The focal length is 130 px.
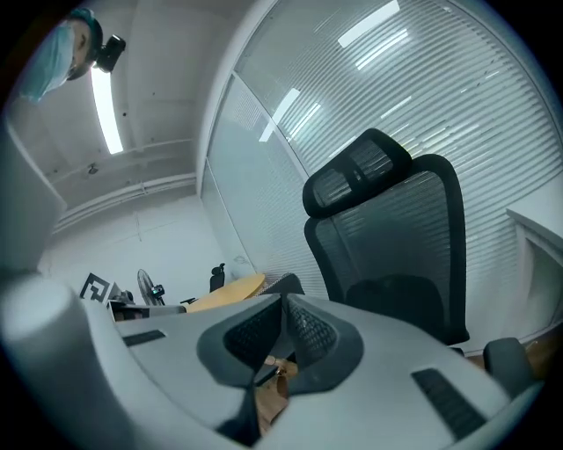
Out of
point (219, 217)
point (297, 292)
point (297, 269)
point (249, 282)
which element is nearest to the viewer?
point (297, 292)

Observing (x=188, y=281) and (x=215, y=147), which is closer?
(x=215, y=147)

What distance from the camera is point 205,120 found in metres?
1.281

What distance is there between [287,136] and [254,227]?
0.762 meters

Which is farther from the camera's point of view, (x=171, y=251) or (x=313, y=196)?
(x=171, y=251)

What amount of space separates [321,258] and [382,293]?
24.8cm

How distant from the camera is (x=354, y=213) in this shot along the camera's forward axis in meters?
0.404

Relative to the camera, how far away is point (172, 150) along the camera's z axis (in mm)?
1973

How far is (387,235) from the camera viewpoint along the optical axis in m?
0.319

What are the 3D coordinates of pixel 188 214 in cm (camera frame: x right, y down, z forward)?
(-186.8, -22.7, 232.4)

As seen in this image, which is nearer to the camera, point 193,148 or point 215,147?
point 215,147

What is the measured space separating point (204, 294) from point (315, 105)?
2819 millimetres

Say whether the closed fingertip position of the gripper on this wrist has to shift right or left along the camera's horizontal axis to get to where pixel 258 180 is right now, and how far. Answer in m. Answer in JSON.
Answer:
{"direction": "left", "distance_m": 0.167}

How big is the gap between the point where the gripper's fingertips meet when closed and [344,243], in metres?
0.395

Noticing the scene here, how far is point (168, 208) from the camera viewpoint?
216.1 cm

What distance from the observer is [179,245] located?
6.844ft

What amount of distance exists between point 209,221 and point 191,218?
0.415 metres

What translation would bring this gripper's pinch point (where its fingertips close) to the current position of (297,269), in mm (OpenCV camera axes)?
(113, 248, 792)

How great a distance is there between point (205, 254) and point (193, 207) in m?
0.991

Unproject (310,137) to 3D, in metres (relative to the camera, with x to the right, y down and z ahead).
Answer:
(0.129, -0.403, 0.532)

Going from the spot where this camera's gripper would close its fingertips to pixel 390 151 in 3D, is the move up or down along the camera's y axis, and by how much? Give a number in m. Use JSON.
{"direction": "up", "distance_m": 0.236}

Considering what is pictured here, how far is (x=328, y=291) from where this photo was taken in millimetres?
473

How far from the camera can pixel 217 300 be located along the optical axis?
995mm

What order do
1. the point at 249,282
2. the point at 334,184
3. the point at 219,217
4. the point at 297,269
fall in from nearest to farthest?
the point at 334,184 < the point at 297,269 < the point at 249,282 < the point at 219,217

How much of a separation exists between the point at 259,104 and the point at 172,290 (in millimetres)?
2823

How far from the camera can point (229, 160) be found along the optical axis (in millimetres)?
1143

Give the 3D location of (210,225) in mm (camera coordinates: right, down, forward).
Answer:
(-1399, -16, 2404)
